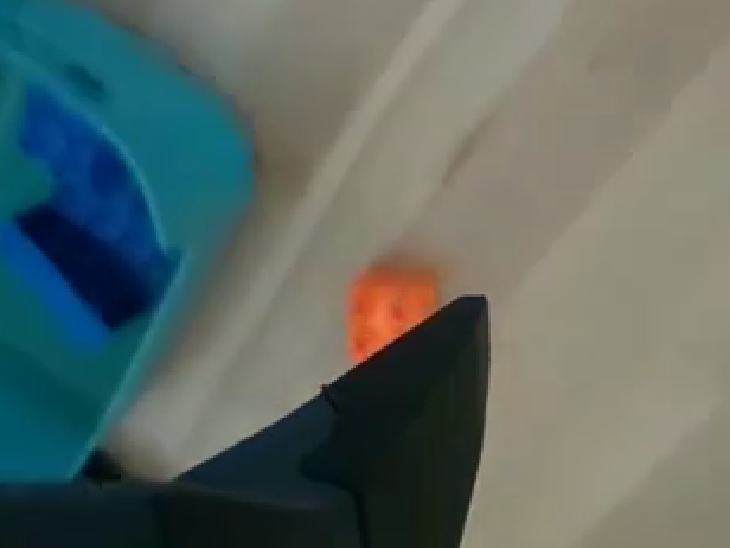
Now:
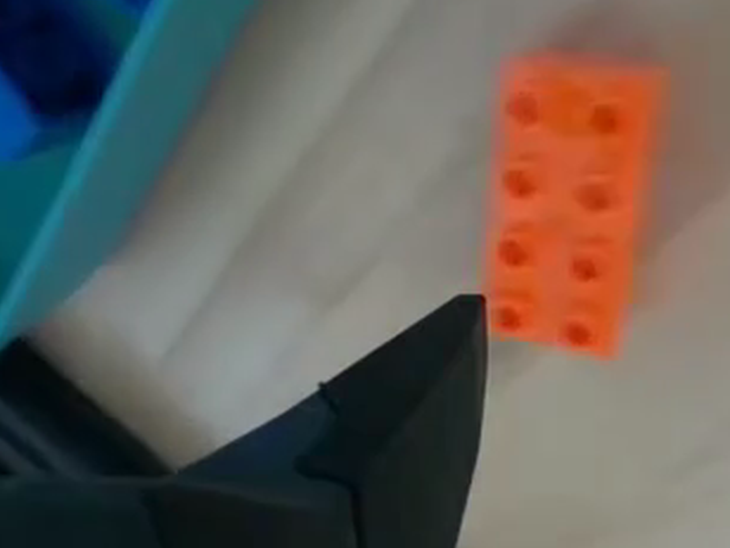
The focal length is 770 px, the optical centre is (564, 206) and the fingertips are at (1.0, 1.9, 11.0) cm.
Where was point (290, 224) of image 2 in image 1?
[249, 368]
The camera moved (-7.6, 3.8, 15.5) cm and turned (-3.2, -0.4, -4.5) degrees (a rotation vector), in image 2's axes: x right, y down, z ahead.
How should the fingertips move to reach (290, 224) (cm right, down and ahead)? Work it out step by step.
In image 1: (249, 368)
Lens distortion: small
Without the rotation = (249, 368) rotated by (3.2, 0.4, 4.5) degrees = (248, 299)
Shift in y = 299 - 224 = 75 px
Pixels from centre = 299 - 206 = 93 px
Depth = (focal length * move down - pixels from centre * move ahead) / shift = (770 * 3.8 - 93 * 15.5) / 75 = (2926 - 1441.5) / 75 = 1484.5 / 75 = 19.8 cm
Right of the camera = (x - centre x) * depth / focal length = (290 - 564) * 19.8 / 770 = -7.0 cm
Down from the camera = (y - centre y) * depth / focal length = (224 - 206) * 19.8 / 770 = 0.5 cm
Offset = (right, down, depth) - fingertips = (-7.0, 0.5, 19.8) - (1.0, 1.9, 11.0) = (-8.0, -1.4, 8.8) cm
Between the fingers? no
